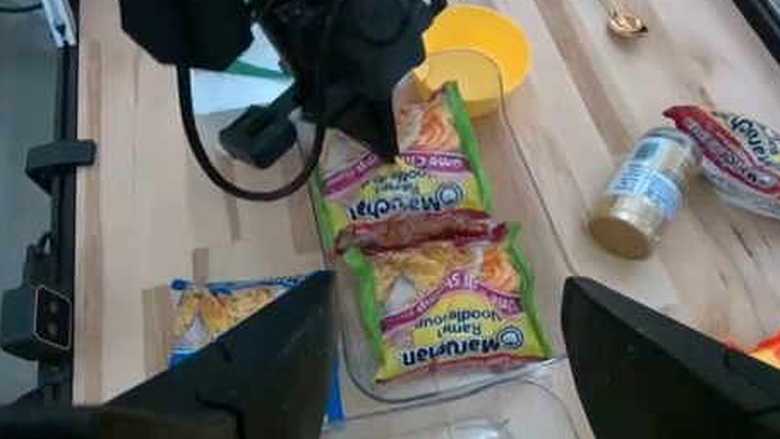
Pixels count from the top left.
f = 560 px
Question: How far should I advance the hand so its fingertips are level with the packet at (765, 177), in cm? No need to be exact. Return JSON.
Answer: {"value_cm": 33}

Question: For the packet at (765, 177), what's the left/right correction for the gripper, in cm? No need to be exact. Return JSON. Positive means right.
Answer: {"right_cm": 28}

